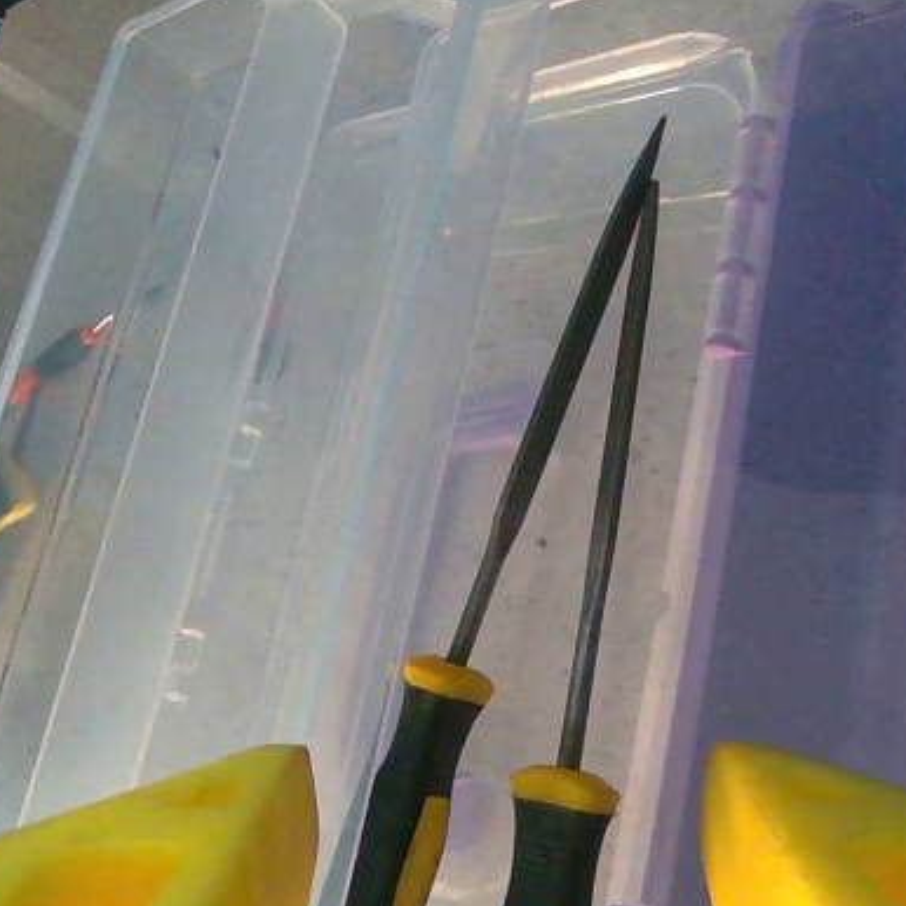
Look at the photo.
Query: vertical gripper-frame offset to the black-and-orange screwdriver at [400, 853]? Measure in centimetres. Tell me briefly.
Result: Estimate: 5.7 centimetres down.
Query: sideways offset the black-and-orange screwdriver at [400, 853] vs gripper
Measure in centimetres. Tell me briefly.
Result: Just about 1.7 centimetres left.
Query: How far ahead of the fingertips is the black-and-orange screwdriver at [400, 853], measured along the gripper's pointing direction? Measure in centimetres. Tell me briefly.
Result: 4.0 centimetres or so.
